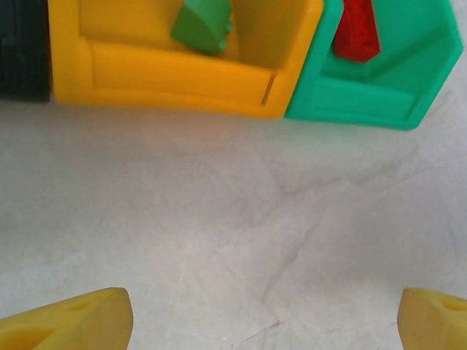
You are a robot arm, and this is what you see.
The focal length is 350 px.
### Report fingertip-to-green bin at (365, 101) range.
17.5 cm

### Would lining up on the green brick at (201, 24) mean heading right? Reply YES or NO.
NO

### Tool tip moves 9 cm along its heading. Still short of the green brick at (201, 24) afterwards? Reply YES or NO.
YES

### how far the red brick at (356, 30) from gripper fingers
24.1 cm

### vertical offset, wrist-cam image, gripper line to the yellow bin at (161, 74)
up: 4.4 cm

